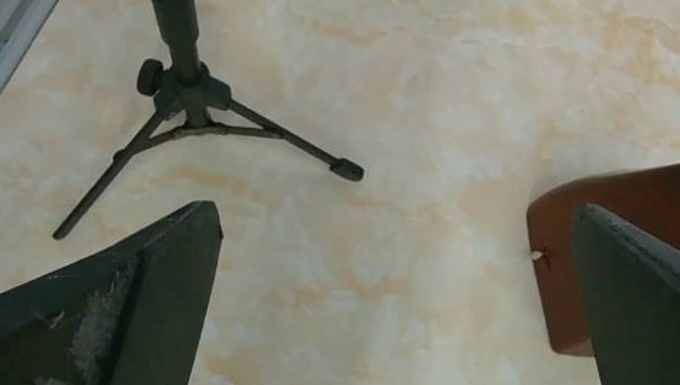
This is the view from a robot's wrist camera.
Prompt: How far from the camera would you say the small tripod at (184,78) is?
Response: 341 millimetres.

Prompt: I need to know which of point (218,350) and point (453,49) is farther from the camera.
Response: Point (453,49).

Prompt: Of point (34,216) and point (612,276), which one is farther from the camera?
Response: Point (34,216).

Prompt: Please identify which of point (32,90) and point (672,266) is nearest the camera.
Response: Point (672,266).

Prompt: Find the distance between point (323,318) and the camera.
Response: 390 millimetres.

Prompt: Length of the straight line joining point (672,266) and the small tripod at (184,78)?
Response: 289 millimetres.

